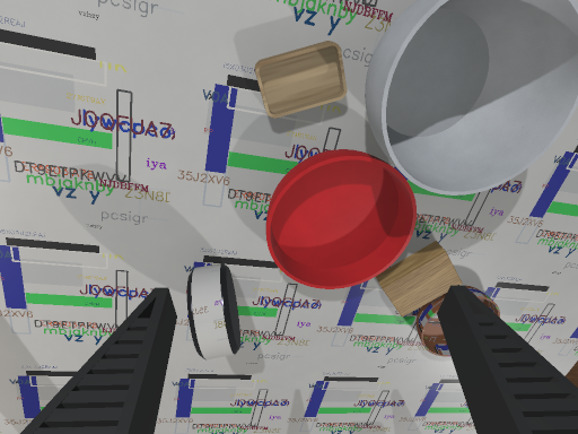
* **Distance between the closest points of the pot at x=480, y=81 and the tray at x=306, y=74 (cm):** 1.5
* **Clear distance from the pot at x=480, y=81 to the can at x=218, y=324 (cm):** 17.2
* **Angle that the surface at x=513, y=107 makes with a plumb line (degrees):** 15
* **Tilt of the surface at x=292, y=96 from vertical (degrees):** 90
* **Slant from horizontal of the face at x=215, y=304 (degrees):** 48
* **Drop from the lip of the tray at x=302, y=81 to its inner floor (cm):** 1.1
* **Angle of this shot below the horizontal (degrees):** 59
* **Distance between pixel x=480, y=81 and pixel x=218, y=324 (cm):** 30.7
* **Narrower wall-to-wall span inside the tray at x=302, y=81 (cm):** 3.9
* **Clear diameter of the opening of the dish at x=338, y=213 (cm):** 13.6
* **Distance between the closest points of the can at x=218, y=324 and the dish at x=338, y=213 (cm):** 4.3
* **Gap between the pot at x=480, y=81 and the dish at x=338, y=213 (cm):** 1.0
